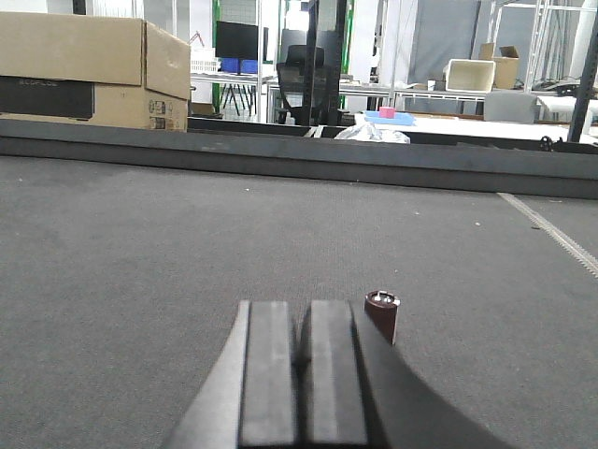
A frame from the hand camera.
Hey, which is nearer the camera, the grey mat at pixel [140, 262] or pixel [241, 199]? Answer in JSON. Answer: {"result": "grey mat at pixel [140, 262]"}
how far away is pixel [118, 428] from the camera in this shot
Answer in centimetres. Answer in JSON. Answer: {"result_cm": 29.3}
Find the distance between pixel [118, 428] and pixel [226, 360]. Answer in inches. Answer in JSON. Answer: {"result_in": 9.7}
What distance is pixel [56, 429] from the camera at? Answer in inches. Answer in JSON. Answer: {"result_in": 11.4}
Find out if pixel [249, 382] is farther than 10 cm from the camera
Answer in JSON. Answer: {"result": false}
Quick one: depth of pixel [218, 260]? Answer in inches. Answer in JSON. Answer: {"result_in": 21.7}
